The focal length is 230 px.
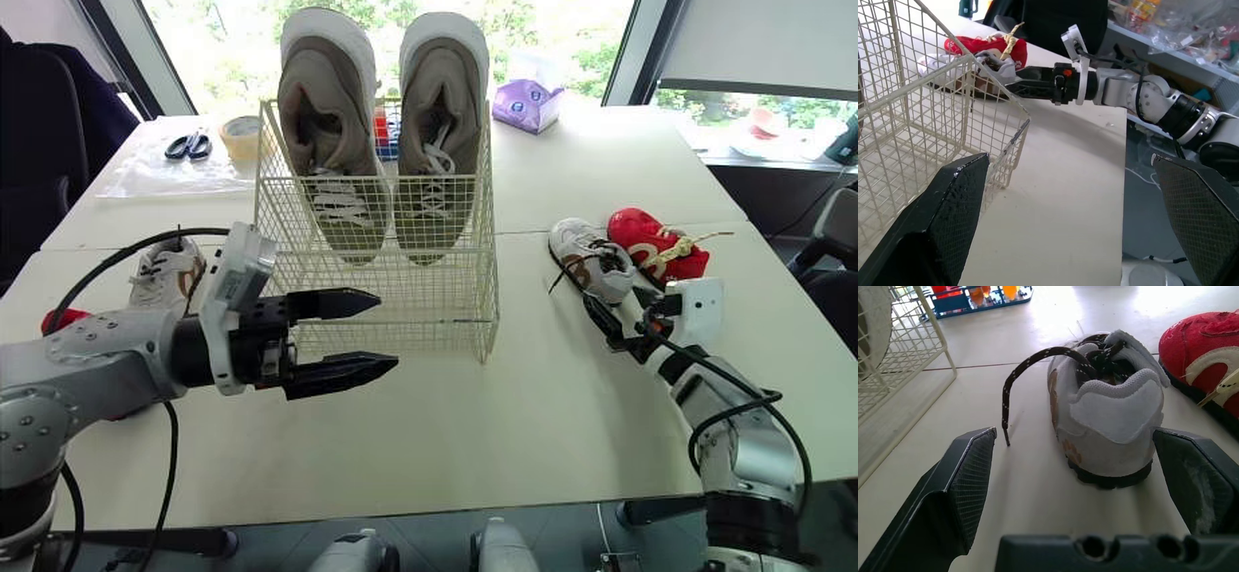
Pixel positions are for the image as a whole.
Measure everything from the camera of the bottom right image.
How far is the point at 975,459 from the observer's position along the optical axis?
0.078 metres

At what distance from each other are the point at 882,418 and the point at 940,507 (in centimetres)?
21.6

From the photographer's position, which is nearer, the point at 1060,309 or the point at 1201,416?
the point at 1201,416

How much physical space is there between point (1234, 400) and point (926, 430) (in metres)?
0.230

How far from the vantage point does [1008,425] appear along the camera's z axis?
18.1cm

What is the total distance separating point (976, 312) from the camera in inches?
18.02

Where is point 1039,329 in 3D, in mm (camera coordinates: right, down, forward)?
(-11, -138, 332)

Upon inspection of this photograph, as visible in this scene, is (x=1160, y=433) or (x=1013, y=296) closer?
(x=1160, y=433)

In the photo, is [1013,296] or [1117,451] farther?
[1013,296]

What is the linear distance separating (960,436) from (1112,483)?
8.2cm

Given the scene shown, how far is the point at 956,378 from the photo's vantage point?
26.7 centimetres

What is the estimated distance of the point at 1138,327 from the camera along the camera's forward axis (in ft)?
0.906

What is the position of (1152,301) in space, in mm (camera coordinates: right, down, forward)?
(154, -182, 335)

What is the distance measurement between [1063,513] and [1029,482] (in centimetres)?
2.9

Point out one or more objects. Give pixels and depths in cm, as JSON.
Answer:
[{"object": "small white shoe", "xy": [1108, 422], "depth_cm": 9.4}, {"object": "small red shoe", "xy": [1206, 355], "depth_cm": 15.0}]

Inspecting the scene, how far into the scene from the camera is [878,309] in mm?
189

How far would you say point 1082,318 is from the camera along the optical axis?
333 mm

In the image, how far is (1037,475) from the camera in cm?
14.1
